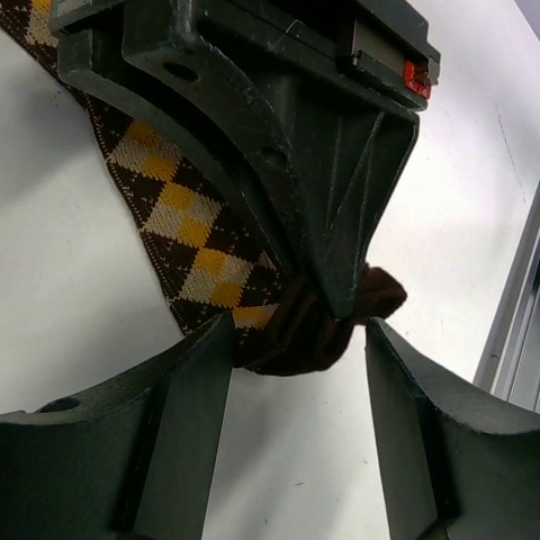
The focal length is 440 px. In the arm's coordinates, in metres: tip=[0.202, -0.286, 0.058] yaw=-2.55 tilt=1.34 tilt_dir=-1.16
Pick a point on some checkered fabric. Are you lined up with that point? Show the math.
Checkered fabric: pixel (213, 269)
Going straight down, the gripper lands at: (277, 333)
Gap right in the image ≈ -0.015 m
Gap up in the image ≈ 0.031 m
Image right, in the arm's axes = (cos(yaw), sin(yaw)) = (cos(-2.55), sin(-2.55)) = (-0.830, -0.558)
Image up, in the arm's axes = (-sin(yaw), cos(yaw)) = (0.558, -0.830)
Move = gap right × image right + gap up × image up = -0.015 × (-0.830, -0.558) + 0.031 × (0.558, -0.830) = (0.030, -0.017) m
Target = tip + move = (0.202, -0.286) + (0.030, -0.017) = (0.232, -0.303) m
Length of the move = √(0.030² + (-0.017)²) = 0.034 m
Lined up (within 0.02 m)? 0.034 ≥ 0.02, so no
